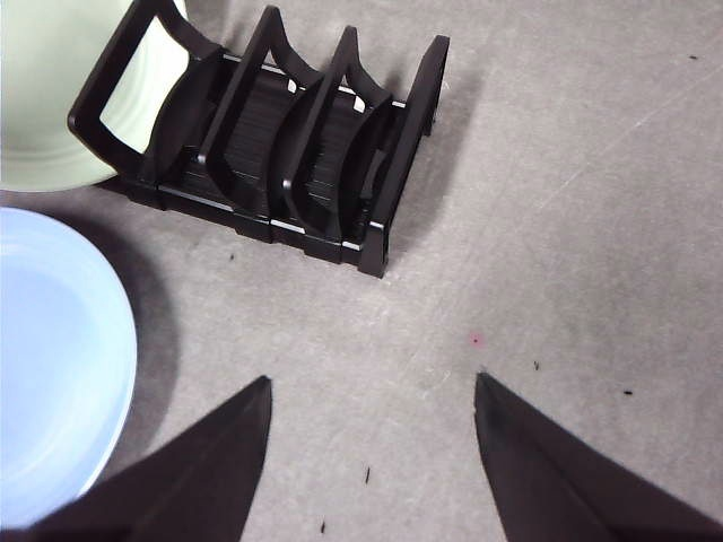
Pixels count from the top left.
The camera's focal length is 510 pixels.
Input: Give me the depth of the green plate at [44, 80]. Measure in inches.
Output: Roughly 12.7 inches.
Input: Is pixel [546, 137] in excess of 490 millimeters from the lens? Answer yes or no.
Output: no
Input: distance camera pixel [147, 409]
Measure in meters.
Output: Looks like 0.293 meters.
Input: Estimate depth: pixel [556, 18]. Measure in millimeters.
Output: Maybe 377 millimeters.
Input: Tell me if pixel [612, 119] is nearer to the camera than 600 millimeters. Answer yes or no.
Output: yes
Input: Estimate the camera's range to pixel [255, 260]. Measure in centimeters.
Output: Estimated at 32.1 centimeters.
